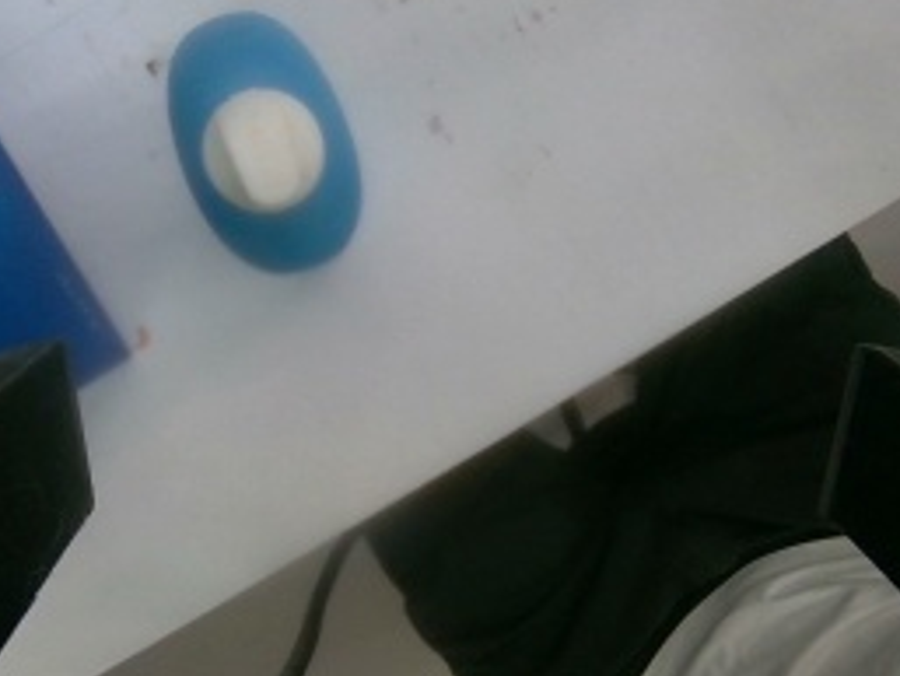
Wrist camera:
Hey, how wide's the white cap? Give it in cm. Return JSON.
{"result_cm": 3.2}
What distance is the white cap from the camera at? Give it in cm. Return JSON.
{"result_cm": 19.7}
